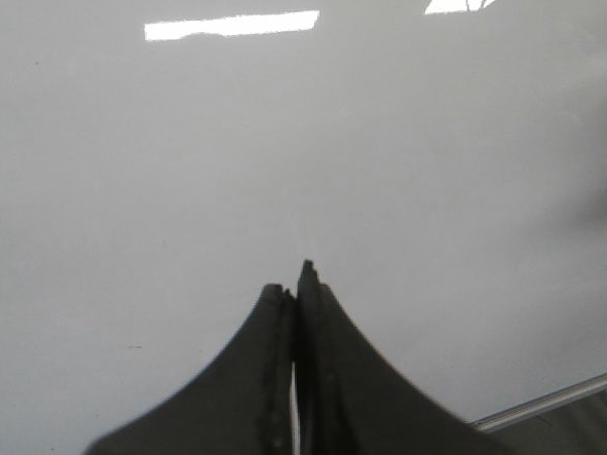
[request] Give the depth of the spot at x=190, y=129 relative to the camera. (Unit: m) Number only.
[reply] 0.312
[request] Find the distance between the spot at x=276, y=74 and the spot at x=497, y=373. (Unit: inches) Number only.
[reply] 13.0
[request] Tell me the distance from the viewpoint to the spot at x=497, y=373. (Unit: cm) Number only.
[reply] 46.2
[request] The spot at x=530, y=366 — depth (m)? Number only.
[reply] 0.473
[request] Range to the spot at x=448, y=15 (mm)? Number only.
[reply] 347
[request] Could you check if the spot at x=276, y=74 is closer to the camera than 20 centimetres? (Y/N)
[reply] N.
